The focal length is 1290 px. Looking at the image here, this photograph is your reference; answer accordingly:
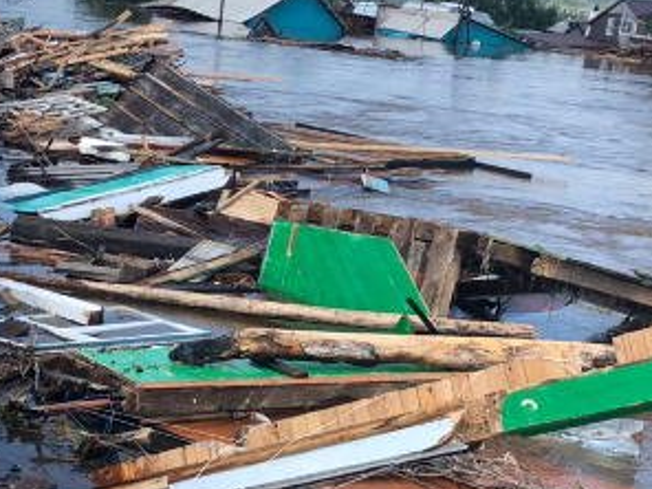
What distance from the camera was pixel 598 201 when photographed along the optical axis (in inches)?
852

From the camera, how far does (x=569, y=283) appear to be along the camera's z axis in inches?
437

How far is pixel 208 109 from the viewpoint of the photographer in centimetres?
2096

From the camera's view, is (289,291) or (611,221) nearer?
(289,291)

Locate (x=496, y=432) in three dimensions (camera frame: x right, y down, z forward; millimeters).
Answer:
(826, 915, 6283)

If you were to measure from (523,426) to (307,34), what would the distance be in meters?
67.0

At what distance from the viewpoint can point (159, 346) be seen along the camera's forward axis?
339 inches

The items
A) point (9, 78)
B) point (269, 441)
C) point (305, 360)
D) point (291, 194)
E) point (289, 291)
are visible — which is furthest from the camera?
point (9, 78)

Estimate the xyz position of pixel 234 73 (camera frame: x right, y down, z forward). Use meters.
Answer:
(-2.93, -5.45, 41.40)

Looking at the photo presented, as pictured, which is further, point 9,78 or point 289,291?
point 9,78

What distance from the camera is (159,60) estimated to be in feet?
83.2

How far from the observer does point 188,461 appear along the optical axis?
6465mm

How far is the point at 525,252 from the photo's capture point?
36.8 feet

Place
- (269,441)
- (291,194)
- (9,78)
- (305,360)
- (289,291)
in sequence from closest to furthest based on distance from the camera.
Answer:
(269,441)
(305,360)
(289,291)
(291,194)
(9,78)

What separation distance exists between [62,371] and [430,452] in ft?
9.28

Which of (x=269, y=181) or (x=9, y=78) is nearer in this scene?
(x=269, y=181)

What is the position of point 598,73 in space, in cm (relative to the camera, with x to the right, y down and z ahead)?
(1396, -875, 6801)

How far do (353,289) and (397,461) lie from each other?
13.2ft

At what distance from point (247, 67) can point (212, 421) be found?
130ft

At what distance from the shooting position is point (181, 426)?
7472 mm

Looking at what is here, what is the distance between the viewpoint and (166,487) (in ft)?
20.6

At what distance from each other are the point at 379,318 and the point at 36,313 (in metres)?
2.58

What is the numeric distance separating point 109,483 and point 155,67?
58.7 ft
